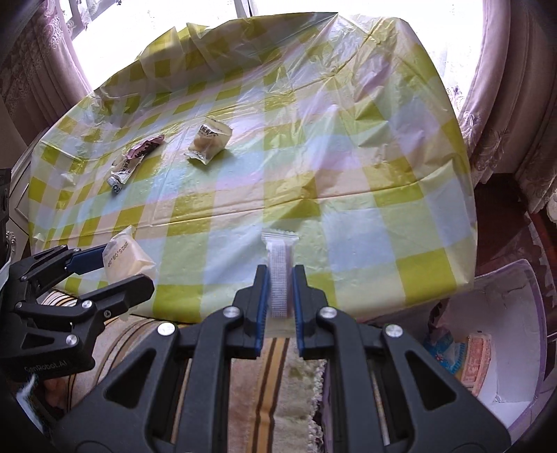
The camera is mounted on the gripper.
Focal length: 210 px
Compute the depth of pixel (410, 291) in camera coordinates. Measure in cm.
14.4

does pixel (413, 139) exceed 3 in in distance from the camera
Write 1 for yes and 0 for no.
1

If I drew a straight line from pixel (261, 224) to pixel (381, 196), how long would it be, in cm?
12.3

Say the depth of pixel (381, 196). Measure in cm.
19.9

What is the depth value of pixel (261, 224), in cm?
20.1

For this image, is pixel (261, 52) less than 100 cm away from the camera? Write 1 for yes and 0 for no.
1

